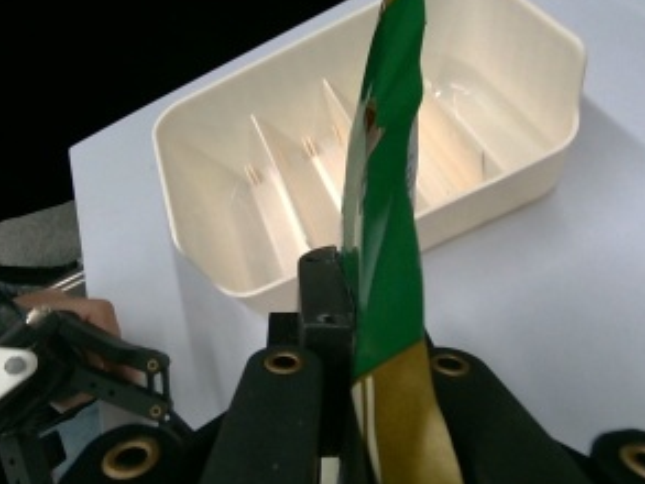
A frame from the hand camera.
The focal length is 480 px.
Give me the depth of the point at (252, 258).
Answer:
around 343 millimetres
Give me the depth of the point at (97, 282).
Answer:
around 377 millimetres
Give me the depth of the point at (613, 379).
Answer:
around 245 millimetres
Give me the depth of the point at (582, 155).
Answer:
around 321 millimetres
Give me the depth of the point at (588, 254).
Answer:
around 283 millimetres
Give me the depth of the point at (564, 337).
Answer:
around 262 millimetres
